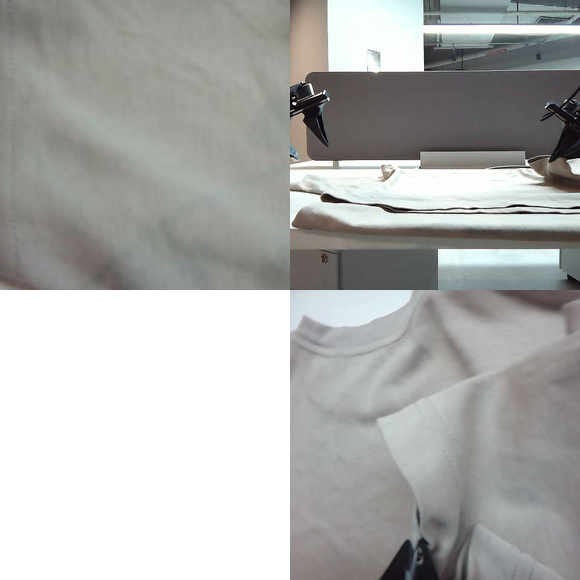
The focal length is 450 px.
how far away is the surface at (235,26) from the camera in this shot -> Approx. 20.4 cm
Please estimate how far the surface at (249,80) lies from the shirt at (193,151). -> Approx. 4.4 cm
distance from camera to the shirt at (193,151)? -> Approx. 19.0 cm
